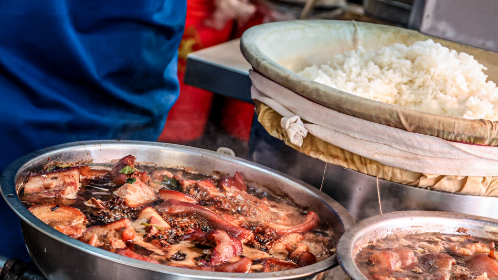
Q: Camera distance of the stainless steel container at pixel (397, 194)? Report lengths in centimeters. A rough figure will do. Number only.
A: 132
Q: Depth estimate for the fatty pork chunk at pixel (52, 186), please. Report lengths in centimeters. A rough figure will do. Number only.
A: 118
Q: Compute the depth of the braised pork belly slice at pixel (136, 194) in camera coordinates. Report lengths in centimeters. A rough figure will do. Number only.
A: 121
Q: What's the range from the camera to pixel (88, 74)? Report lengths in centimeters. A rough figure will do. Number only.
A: 146
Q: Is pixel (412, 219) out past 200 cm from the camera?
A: No.
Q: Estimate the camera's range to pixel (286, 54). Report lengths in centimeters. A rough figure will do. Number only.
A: 158
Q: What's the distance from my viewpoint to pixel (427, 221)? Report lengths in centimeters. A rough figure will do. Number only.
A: 121
